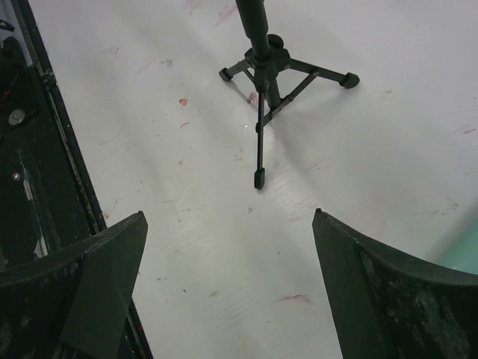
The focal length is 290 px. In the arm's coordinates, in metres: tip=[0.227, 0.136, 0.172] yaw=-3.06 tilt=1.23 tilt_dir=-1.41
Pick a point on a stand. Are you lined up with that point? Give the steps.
Stand: at (267, 57)
Going straight down, the gripper lands at: (273, 253)
Gap right in the picture ≈ 0.017 m (measured in the arm's xy plane; from this camera angle, the point appears left of the landing spot)
Gap up in the picture ≈ 0.155 m
Picture right, in the arm's axes = (cos(yaw), sin(yaw)) = (cos(-3.06), sin(-3.06)) = (-0.997, -0.082)
Picture up, in the arm's axes = (-sin(yaw), cos(yaw)) = (0.082, -0.997)
Move = gap right × picture right + gap up × picture up = 0.017 × (-0.997, -0.082) + 0.155 × (0.082, -0.997) = (-0.004, -0.156) m
New position = tip + move = (0.227, 0.136) + (-0.004, -0.156) = (0.223, -0.020) m
Length of the move = √((-0.004)² + (-0.156)²) = 0.156 m
Lined up (within 0.02 m)? 0.156 ≥ 0.02, so no
